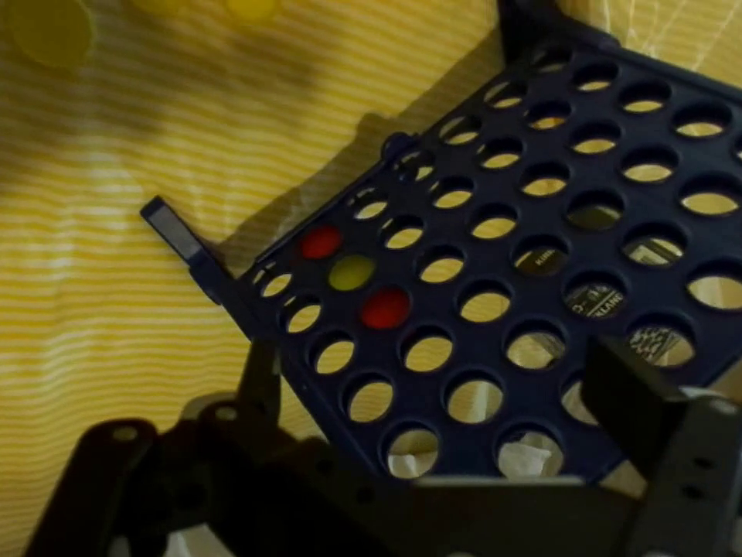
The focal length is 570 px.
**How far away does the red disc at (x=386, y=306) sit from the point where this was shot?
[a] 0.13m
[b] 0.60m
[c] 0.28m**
c

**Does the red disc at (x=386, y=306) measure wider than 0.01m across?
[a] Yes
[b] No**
a

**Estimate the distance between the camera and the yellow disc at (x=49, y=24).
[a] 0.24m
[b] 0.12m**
a

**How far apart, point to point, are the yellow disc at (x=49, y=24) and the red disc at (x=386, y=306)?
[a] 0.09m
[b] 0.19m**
b

